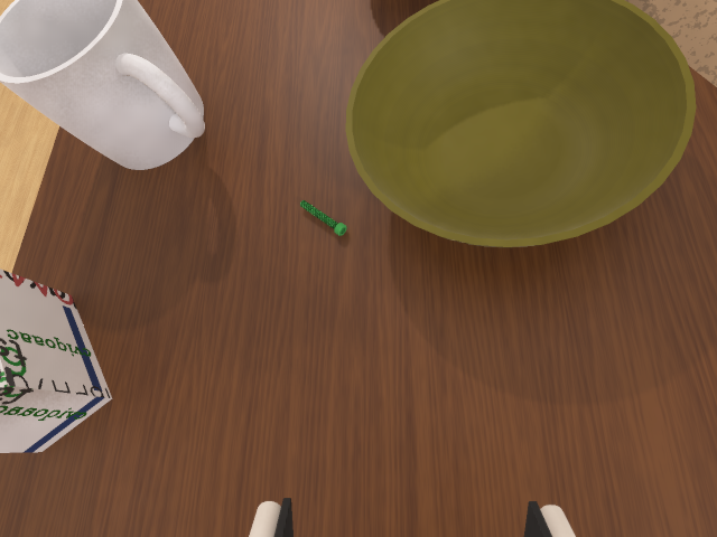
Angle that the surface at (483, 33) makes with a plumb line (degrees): 37
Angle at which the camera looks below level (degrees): 64
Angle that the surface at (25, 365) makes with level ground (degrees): 90
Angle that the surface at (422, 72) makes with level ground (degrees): 50
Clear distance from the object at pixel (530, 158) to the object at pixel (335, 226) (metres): 0.031
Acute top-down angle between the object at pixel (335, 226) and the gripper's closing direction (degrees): 39
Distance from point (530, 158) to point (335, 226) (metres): 0.101
